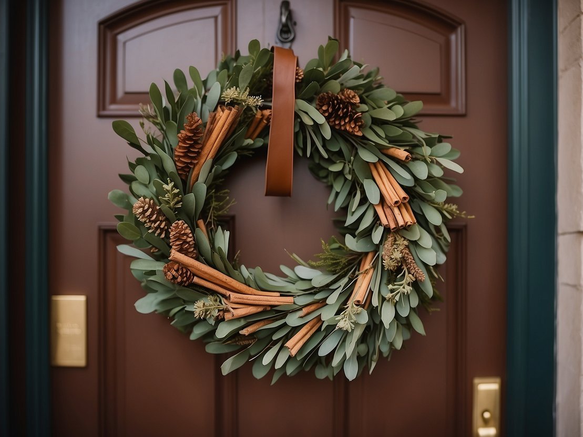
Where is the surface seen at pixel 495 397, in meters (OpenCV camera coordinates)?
(0.49, 0.43, 0.90)

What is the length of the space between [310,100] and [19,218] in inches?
28.9

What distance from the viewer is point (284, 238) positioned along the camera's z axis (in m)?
0.90

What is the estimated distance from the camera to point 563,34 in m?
0.84

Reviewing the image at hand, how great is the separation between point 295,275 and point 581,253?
608 millimetres

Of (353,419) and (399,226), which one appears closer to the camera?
(399,226)

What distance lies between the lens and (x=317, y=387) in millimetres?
897

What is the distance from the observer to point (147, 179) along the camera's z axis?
77cm

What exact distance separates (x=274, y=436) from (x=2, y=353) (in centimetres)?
65

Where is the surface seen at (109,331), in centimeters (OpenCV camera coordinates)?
(-44, 27, 90)

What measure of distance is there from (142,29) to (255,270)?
0.65 m

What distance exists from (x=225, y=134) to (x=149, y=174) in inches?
7.0

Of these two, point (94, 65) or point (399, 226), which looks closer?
point (399, 226)

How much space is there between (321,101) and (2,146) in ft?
2.36

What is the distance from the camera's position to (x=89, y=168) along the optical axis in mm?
901

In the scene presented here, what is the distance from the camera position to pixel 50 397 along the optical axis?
0.89m

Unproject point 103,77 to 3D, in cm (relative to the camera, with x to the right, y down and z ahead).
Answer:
(-45, -34, 91)

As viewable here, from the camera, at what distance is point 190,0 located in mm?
903

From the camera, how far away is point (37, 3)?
874mm

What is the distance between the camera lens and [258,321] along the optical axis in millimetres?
783
